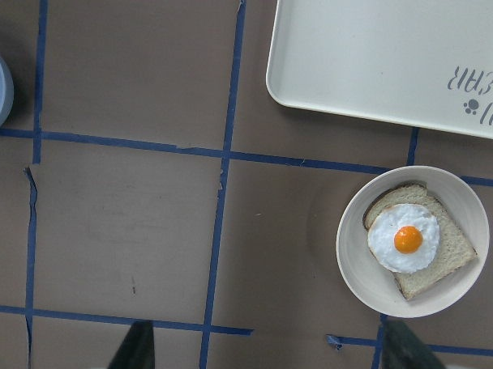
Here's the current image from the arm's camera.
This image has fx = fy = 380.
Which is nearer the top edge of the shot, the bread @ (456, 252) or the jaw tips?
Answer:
The bread @ (456, 252).
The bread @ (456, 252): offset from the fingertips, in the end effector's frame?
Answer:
Right by 27.4 centimetres, down by 5.2 centimetres and forward by 32.2 centimetres.
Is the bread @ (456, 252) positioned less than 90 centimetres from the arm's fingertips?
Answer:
Yes.
